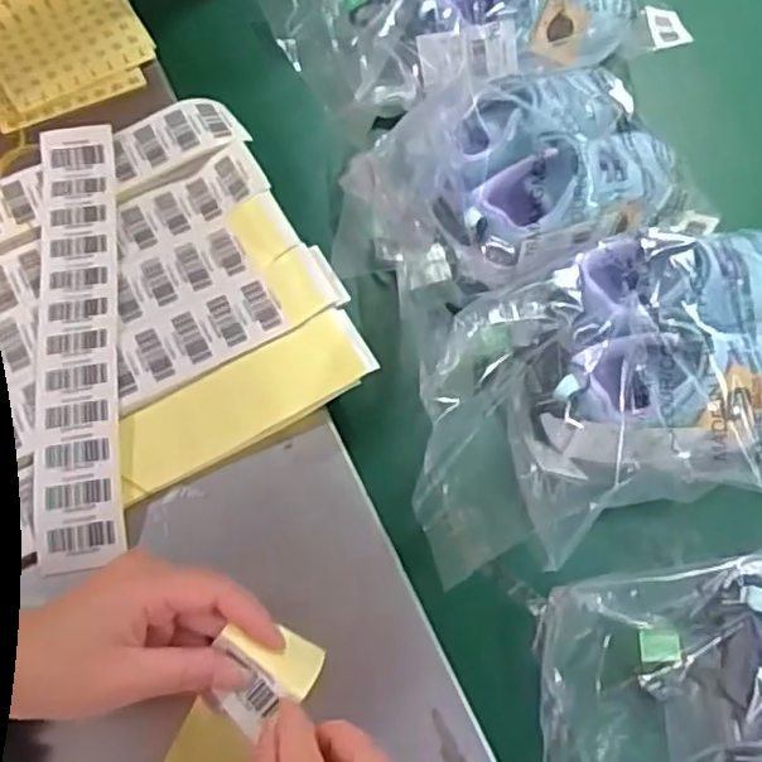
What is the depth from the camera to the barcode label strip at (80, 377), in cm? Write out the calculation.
Opposite edges: (69, 129), (80, 571)
Physical span across the view ≈ 29.5 cm
Span in pixels = √((80 - 69)² + (571 - 129)²) = 442 px
Focal length ≈ 750 px
Distance from the camera = focal length · physical span / span in pixels = 750 · 29.5 / 442 = 50.1 cm
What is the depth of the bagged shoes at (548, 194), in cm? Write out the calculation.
Opposite edges: (335, 251), (676, 160)
Physical span across the view ≈ 25.9 cm
Span in pixels = √((676 - 335)² + (251 - 160)²) = 353 px
Distance from the camera = focal length · physical span / span in pixels = 750 · 25.9 / 353 = 55.0 cm
